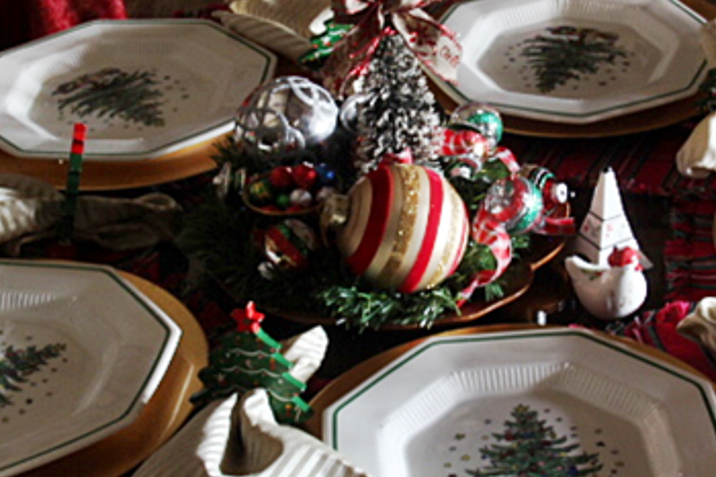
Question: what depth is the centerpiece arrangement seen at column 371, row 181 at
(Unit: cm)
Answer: approx. 142.0 centimeters

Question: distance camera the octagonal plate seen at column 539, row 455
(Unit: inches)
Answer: approx. 51.8 inches

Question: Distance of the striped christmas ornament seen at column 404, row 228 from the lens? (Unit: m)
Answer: approx. 1.397 meters

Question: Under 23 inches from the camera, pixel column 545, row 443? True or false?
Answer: false

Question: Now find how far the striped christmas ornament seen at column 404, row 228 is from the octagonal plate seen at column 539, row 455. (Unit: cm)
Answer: approx. 19.5 centimeters

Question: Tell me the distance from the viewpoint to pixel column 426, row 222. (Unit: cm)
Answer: approx. 139.8 centimeters

